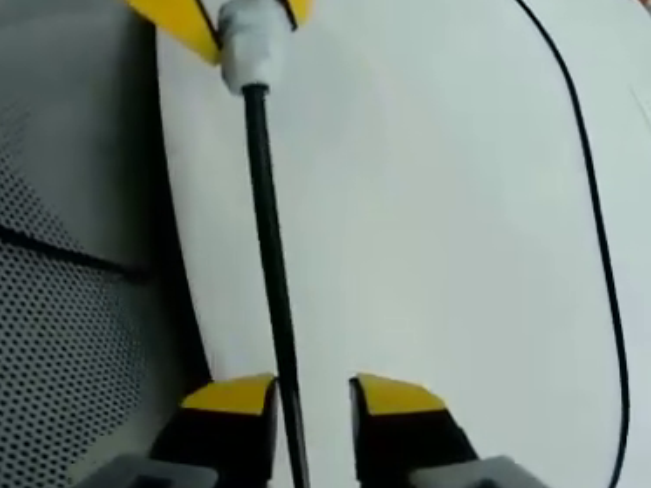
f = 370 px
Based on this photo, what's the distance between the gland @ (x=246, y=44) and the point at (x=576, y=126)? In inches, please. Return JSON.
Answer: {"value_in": 12.9}
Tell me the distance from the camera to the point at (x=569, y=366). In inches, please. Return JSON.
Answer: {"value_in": 8.3}
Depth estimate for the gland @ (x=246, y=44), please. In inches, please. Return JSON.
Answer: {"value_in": 3.6}
